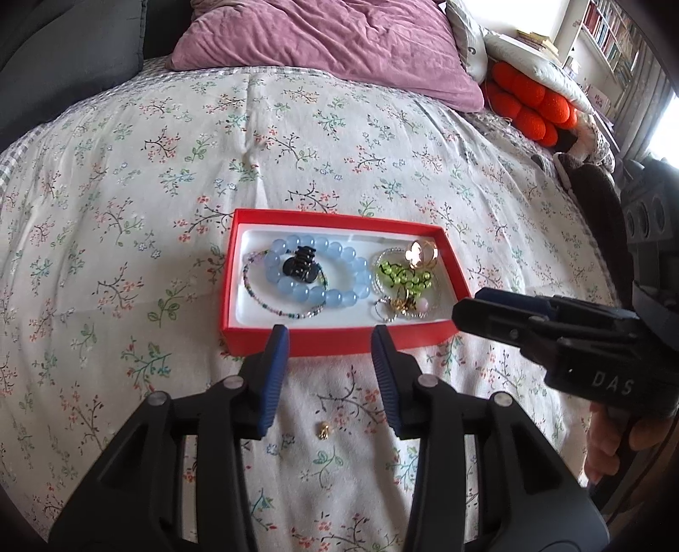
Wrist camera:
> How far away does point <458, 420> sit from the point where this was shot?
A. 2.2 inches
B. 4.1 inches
A.
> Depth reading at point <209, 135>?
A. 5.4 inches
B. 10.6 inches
B.
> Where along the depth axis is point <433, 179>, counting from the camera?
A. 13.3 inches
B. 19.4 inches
A.
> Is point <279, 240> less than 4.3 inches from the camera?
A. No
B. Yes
A.
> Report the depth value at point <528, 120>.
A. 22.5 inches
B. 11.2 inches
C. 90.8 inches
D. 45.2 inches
A.
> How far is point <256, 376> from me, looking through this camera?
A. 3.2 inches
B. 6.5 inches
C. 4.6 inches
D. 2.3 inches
A.
